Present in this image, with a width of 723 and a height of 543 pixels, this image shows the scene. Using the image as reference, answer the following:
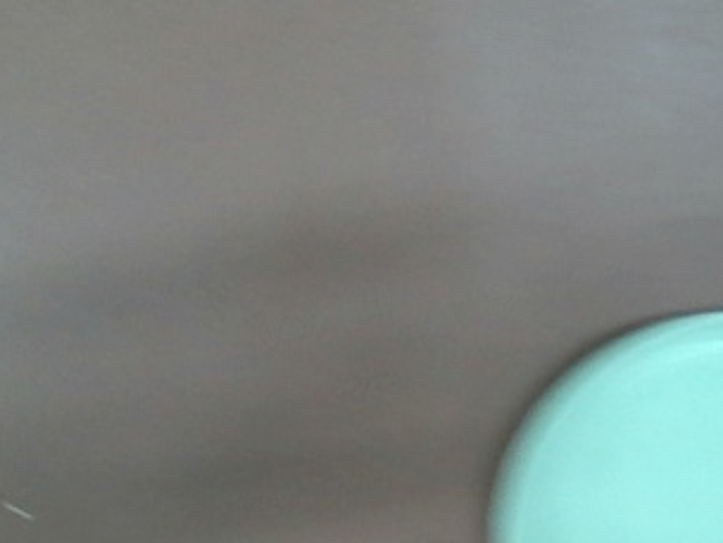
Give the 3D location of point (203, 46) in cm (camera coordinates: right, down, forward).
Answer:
(-6.5, -9.3, 40.0)

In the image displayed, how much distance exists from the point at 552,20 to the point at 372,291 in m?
0.135

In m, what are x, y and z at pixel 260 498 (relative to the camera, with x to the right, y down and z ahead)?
(-0.046, 0.105, 0.422)

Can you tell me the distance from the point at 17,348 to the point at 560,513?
0.256m

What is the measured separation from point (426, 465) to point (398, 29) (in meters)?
0.188

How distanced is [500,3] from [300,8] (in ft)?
0.270

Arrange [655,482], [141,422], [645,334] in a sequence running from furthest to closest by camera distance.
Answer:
1. [141,422]
2. [655,482]
3. [645,334]

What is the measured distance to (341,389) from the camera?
0.410 m

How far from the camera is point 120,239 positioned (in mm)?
416

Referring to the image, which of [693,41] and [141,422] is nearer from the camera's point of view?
[693,41]

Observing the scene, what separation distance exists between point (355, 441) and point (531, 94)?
0.169m

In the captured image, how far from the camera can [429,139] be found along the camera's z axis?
1.280ft

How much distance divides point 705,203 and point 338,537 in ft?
0.720

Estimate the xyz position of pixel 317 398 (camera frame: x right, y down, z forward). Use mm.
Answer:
(-19, 57, 412)

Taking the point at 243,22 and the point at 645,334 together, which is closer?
the point at 645,334

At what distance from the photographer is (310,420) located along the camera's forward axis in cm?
41.4

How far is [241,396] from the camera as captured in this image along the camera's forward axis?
417 mm

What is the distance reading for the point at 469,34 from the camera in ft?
1.255

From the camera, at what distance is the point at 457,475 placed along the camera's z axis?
40.7cm

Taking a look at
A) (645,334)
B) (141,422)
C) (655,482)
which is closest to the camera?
(645,334)

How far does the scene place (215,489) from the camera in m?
0.425

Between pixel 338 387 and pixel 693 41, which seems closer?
pixel 693 41

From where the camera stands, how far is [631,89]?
1.231 ft
